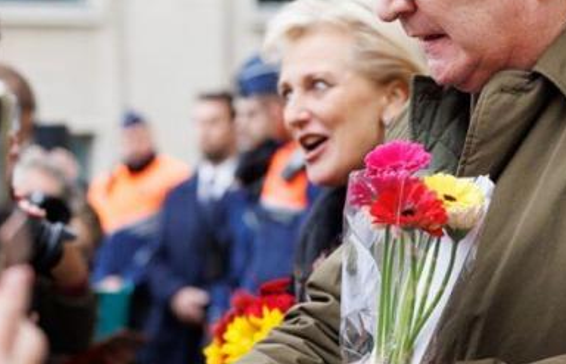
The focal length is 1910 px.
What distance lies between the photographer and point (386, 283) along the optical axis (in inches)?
124

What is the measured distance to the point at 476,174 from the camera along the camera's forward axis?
11.0 ft

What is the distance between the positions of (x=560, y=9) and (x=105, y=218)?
25.9 feet

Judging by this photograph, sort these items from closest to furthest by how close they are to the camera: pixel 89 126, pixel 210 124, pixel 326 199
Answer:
1. pixel 326 199
2. pixel 210 124
3. pixel 89 126

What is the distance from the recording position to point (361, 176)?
124 inches

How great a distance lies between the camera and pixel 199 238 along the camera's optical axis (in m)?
9.89

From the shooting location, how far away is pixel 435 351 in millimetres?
3244

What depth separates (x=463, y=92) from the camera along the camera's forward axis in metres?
3.56

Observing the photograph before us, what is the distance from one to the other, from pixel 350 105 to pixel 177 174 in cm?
650

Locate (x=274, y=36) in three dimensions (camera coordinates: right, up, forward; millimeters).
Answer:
(-22, 399, 5217)

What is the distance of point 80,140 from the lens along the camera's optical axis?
58.4 ft

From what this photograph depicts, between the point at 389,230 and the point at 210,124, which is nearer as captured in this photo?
the point at 389,230

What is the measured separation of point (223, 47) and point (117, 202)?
6.91 metres

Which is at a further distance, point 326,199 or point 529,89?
point 326,199

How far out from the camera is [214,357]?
15.3ft

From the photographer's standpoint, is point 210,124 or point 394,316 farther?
point 210,124

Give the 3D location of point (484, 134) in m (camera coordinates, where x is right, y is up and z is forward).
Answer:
(0.35, 0.08, 3.33)

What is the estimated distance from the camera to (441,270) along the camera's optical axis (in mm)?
3180

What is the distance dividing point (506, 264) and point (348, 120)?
1876 mm

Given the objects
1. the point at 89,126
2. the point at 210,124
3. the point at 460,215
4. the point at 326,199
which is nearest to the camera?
the point at 460,215

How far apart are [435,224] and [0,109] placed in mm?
1326

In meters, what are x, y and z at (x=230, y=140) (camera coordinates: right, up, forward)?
(-0.32, 0.25, 11.63)

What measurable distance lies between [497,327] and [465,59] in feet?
1.64
